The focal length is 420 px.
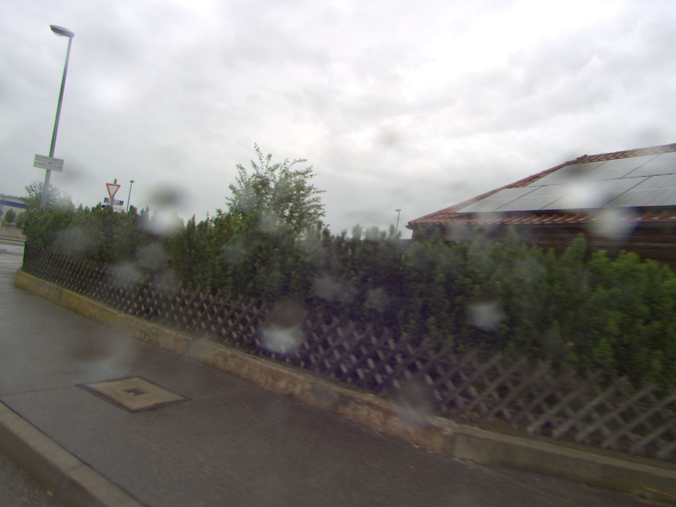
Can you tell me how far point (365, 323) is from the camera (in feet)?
13.4

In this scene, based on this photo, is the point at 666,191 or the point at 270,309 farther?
the point at 666,191

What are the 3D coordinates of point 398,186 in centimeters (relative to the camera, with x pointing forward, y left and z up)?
(427, -62, 66)

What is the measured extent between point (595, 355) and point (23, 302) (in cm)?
897

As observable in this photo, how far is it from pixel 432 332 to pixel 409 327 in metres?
0.26

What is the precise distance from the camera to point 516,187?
10.3 meters

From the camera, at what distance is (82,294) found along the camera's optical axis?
708cm

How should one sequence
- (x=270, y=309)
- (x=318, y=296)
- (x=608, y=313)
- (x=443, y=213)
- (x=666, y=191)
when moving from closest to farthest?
(x=608, y=313) → (x=318, y=296) → (x=270, y=309) → (x=666, y=191) → (x=443, y=213)

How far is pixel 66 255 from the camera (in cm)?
877

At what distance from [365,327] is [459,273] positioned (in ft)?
3.40

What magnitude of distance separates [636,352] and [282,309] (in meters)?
3.30

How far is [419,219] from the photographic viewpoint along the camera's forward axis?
31.8 feet

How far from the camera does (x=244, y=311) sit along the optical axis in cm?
469

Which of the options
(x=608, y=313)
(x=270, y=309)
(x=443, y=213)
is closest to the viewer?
(x=608, y=313)

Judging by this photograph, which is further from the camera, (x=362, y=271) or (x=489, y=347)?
(x=362, y=271)

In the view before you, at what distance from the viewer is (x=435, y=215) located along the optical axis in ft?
32.5

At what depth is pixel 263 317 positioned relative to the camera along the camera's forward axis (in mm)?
4979

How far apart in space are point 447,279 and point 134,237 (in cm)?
518

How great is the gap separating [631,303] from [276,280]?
3.54m

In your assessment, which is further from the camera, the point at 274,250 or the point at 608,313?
the point at 274,250

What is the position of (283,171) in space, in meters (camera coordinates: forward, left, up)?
(9.99, 1.27, 1.86)

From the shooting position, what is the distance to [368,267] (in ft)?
14.0

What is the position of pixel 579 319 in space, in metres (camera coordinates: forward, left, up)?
(3.59, -2.15, -0.57)
